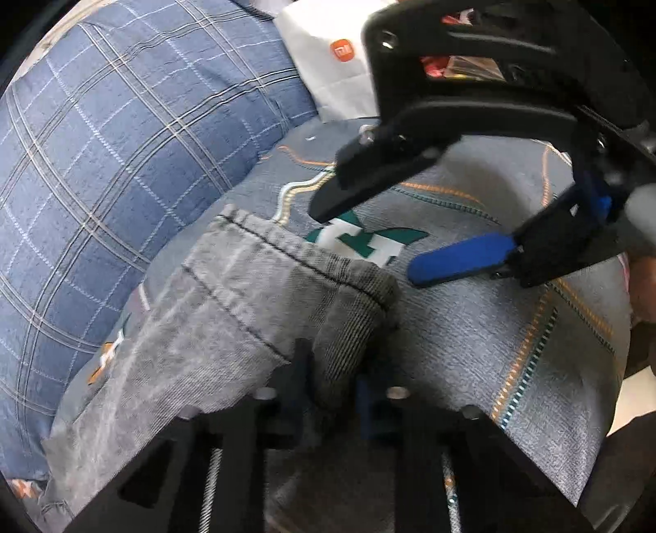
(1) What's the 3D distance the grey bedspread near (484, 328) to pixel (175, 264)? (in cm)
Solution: They're about 30.1 cm apart.
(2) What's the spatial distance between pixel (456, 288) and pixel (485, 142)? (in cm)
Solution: My estimate is 17.6 cm.
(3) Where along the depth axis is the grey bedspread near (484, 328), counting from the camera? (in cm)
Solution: Somewhere near 12.7 cm.
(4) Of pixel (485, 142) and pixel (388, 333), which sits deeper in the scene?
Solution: Pixel (485, 142) sits farther back.
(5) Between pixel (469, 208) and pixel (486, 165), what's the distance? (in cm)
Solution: About 6.1 cm, straight-line.
